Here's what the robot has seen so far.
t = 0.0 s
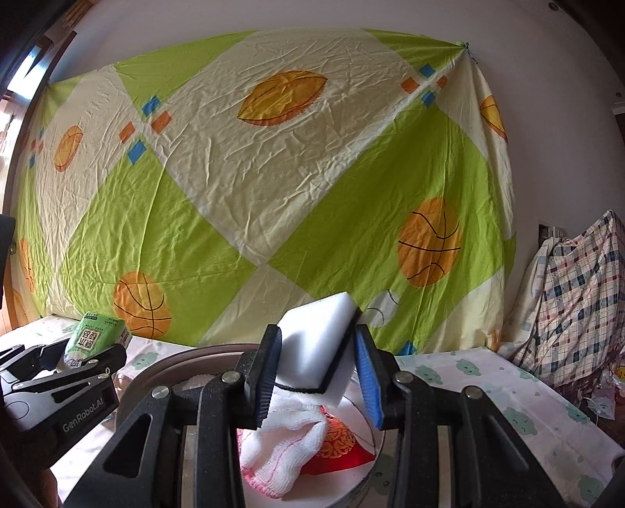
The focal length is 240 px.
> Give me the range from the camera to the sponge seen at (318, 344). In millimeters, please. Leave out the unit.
108
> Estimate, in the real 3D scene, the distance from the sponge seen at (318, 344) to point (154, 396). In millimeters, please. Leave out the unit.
75
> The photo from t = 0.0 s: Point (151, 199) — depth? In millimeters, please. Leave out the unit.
334
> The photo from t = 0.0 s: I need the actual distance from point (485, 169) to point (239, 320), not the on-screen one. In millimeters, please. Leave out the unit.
558
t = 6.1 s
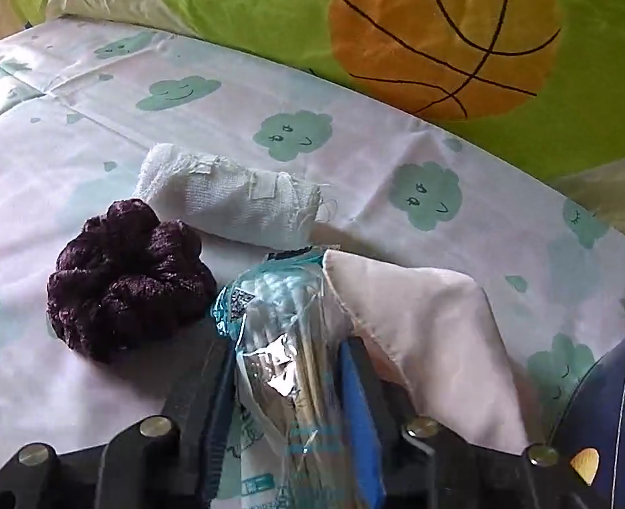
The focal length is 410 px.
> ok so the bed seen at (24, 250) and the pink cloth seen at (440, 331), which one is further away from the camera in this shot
bed
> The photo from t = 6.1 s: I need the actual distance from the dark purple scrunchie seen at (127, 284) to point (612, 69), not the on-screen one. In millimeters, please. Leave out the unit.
274
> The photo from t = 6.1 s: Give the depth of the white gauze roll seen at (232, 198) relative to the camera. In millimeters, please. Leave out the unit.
163
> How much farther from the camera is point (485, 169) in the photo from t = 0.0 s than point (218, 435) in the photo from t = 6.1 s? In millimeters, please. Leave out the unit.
276
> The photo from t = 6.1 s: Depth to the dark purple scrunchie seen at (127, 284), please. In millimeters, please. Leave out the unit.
125
